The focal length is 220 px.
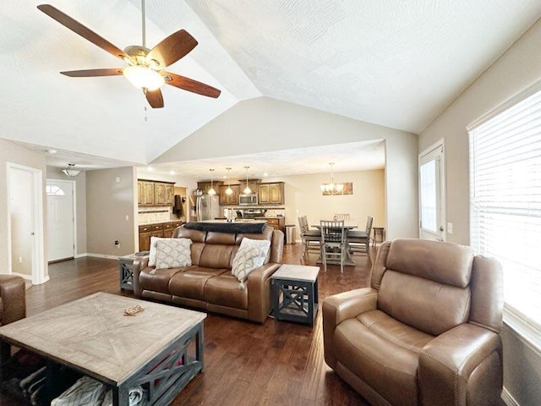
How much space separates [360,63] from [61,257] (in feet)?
25.3

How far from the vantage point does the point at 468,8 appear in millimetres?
1261

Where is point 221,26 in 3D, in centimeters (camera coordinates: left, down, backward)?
(49, -174, -219)

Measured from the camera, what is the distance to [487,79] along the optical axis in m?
1.76

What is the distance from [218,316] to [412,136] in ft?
13.0

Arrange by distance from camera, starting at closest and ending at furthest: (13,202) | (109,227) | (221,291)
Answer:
(221,291) < (13,202) < (109,227)

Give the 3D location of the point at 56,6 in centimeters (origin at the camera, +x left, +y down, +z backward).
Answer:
(199, -182, -205)

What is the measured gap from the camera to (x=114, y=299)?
2156 mm

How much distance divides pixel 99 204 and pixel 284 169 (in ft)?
17.3

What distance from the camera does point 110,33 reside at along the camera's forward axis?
2.43 m

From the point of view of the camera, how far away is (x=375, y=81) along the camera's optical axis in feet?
7.43

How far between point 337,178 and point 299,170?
1474 millimetres

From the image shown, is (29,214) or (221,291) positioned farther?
(29,214)

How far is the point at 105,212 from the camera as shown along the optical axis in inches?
235

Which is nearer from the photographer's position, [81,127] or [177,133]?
[81,127]

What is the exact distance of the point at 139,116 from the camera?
13.3 ft

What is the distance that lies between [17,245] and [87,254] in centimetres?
196

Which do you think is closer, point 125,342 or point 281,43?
point 125,342

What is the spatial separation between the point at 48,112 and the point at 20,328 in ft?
9.73

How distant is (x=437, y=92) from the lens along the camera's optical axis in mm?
2203

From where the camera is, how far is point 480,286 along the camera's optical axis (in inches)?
57.4

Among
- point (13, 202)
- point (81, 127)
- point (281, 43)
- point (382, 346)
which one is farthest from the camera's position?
point (13, 202)

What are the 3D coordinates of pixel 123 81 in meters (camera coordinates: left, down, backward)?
(2.10, -1.73, -3.15)
